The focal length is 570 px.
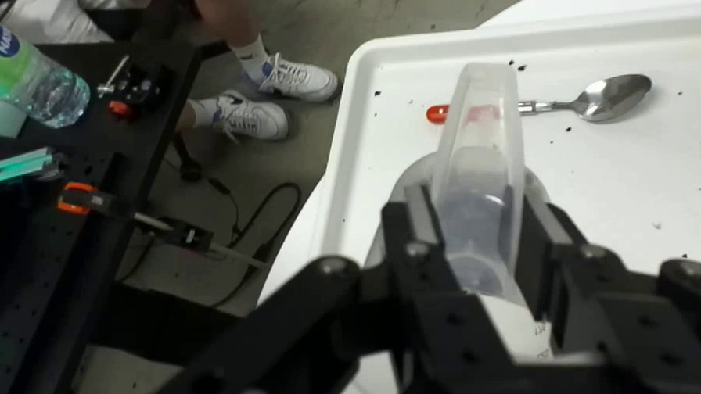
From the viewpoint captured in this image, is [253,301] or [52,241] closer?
[52,241]

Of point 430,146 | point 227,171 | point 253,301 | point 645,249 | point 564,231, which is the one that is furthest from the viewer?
point 227,171

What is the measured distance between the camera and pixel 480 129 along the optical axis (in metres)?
0.177

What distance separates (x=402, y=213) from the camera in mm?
156

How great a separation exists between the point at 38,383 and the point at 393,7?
143.7 centimetres

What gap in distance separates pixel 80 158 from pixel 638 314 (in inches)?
23.02

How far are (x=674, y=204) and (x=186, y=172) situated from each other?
1.475 m

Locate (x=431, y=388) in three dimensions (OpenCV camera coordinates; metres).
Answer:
(0.012, 0.029, 0.089)

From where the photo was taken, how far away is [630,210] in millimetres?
440

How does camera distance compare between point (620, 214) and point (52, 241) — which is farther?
point (52, 241)

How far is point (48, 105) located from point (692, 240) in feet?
2.011

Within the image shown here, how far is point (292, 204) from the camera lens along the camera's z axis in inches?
60.95

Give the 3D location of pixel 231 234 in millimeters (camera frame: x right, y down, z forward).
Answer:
(-325, 103, 1591)

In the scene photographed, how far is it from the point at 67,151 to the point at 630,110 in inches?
21.32

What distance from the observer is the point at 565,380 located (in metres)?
0.094

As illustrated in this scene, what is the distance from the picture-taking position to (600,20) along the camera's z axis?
49.8 cm

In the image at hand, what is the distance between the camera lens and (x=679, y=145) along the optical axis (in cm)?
44.1

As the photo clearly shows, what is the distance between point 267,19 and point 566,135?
1.585 m

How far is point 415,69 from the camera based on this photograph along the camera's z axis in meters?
0.583

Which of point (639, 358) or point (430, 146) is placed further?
point (430, 146)

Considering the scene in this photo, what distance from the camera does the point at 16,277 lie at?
22.25 inches

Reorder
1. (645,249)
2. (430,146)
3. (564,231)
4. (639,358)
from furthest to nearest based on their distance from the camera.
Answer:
(430,146), (645,249), (564,231), (639,358)

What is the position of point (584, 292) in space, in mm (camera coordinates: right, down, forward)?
(49, 20, 119)
